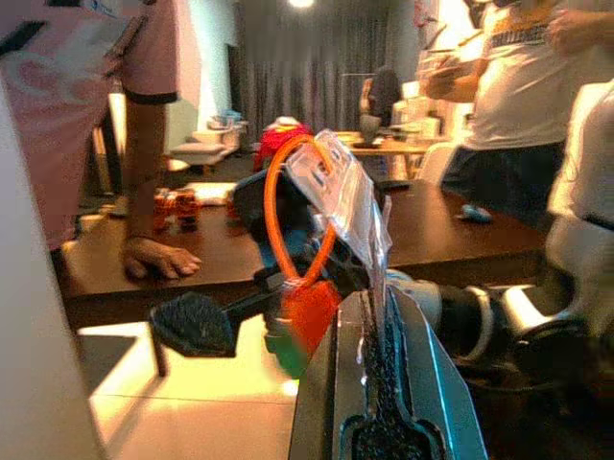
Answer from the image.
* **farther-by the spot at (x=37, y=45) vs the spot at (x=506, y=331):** 184 mm
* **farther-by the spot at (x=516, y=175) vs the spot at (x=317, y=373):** 973 mm
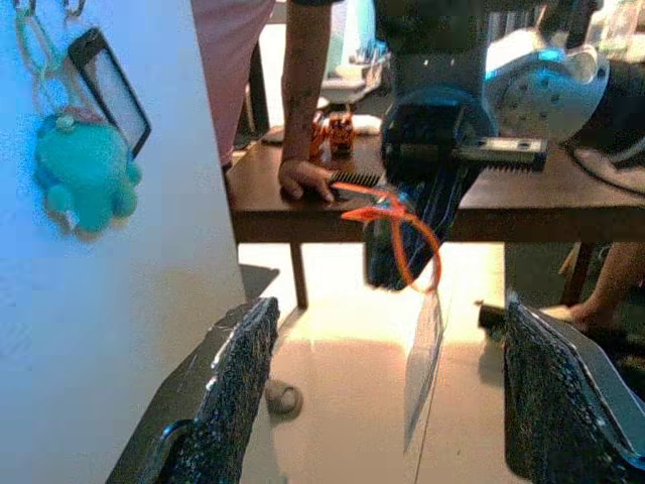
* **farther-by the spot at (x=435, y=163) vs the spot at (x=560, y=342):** 118 mm
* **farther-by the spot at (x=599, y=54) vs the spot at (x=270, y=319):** 139 mm
